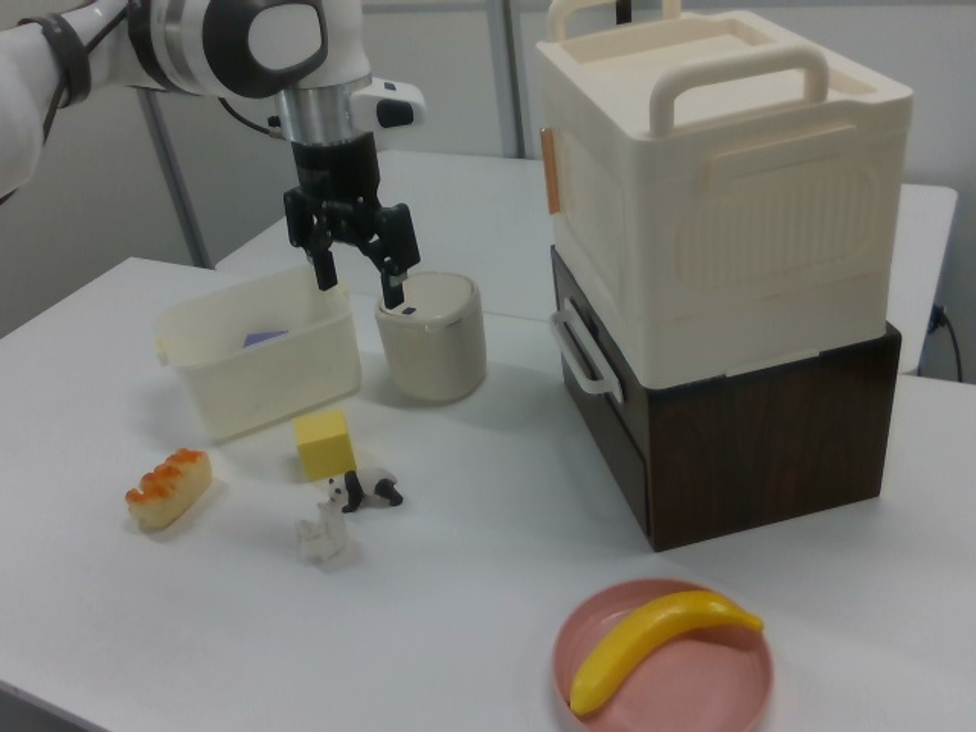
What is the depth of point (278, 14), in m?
0.70
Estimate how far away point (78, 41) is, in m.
0.71
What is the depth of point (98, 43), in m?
0.72
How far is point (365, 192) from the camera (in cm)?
84.3
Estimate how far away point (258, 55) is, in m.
0.69
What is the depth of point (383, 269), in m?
0.87
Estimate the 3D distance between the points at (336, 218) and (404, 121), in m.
0.12
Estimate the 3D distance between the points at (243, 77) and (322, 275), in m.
0.27
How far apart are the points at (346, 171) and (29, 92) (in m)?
0.29
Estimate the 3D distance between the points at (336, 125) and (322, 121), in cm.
1.2
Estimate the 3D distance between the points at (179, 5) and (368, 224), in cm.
24.6
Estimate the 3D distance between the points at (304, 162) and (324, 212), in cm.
6.1
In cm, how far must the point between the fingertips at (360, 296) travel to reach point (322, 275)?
4.7
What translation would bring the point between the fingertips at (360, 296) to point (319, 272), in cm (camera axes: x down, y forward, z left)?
-2.5, 0.6, 4.2
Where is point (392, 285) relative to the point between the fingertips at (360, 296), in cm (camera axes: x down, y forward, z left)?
-0.7, -4.7, -3.7
